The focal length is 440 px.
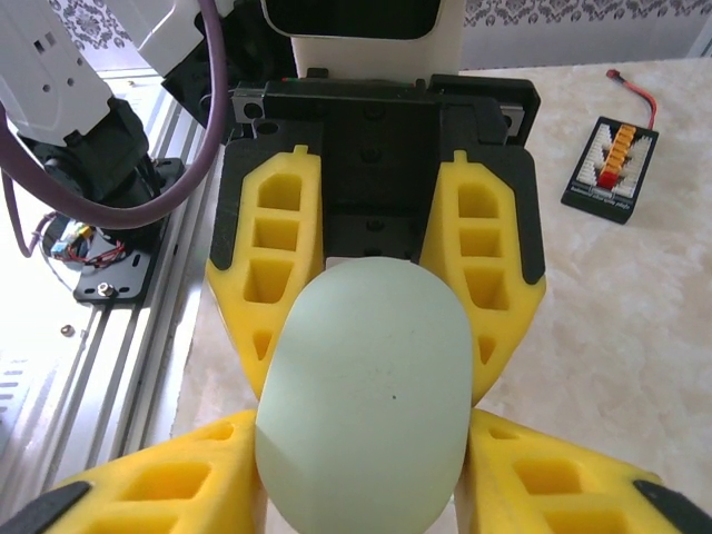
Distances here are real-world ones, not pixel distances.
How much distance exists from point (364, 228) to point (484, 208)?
5.0 cm

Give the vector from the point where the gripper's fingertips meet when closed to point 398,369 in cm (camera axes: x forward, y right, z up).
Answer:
(-1.0, 0.7, 1.7)

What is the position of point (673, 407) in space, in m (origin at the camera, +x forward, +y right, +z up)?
(0.343, 0.252, -0.108)

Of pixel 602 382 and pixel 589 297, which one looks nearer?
pixel 602 382

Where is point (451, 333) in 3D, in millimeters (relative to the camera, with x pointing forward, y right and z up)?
(89, 19, -12)

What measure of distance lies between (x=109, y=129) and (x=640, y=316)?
1.622ft

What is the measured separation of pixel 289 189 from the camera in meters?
0.122

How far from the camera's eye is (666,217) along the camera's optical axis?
451mm

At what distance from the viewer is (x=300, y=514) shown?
0.076 metres

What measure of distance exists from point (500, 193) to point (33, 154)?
0.399 meters

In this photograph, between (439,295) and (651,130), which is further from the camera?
(651,130)

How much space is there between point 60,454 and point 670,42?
0.900m

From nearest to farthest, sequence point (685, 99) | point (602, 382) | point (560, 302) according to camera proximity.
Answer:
point (602, 382), point (560, 302), point (685, 99)

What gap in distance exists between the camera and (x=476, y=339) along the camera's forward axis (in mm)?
97

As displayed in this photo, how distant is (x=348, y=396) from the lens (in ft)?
0.264

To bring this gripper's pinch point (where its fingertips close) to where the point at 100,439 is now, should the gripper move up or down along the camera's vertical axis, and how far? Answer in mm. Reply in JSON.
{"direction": "down", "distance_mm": 101}

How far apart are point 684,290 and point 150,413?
49.0 cm

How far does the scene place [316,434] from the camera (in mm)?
77

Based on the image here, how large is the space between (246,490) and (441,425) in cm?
3.7

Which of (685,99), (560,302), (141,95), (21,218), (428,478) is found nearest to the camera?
(428,478)

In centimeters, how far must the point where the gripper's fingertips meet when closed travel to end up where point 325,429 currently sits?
1.8

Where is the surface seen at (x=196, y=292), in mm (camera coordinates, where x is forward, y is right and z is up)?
(430, -157, -20)

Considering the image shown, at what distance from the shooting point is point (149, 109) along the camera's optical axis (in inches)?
23.75

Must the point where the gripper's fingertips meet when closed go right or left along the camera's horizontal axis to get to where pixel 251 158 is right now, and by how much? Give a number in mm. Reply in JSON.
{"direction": "left", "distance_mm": 30}

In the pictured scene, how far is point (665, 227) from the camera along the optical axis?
44.4 cm

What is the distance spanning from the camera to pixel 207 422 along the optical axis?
1.167ft

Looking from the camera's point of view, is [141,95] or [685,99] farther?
[141,95]
